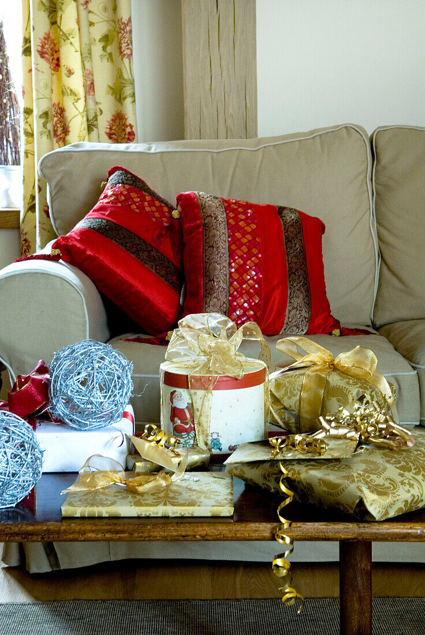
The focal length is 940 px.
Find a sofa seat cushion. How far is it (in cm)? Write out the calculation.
Position in the image: (335, 346)
Opposite edges: (134, 372), (414, 372)
Size in pixels = 414 − 134 = 280 px
True size ≈ 67.8 cm
Distance = focal length × true size ÷ size in pixels = 940 × 67.8 ÷ 280 = 227.6 cm
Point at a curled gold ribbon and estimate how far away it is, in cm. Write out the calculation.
Position in the image: (282, 557)
Opposite edges: (279, 462), (289, 605)
Size in pixels = √((289 − 279)² + (605 − 462)²) = 143 px
True size ≈ 22.7 cm
Distance = focal length × true size ÷ size in pixels = 940 × 22.7 ÷ 143 = 149.2 cm
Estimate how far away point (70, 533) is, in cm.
144.7
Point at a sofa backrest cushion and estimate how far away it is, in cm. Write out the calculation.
Position in the image: (249, 178)
Opposite edges: (46, 154), (372, 216)
Size in pixels = √((372 − 46)² + (216 − 154)²) = 332 px
True size ≈ 102.2 cm
Distance = focal length × true size ÷ size in pixels = 940 × 102.2 ÷ 332 = 289.4 cm
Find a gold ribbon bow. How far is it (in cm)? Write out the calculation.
Position in the image: (213, 357)
Opposite edges: (197, 443), (222, 316)
Size in pixels = √((222 − 197)² + (443 − 316)²) = 129 px
True size ≈ 24.0 cm
Distance = focal length × true size ÷ size in pixels = 940 × 24.0 ÷ 129 = 174.9 cm
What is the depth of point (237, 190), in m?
2.898
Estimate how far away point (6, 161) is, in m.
3.821
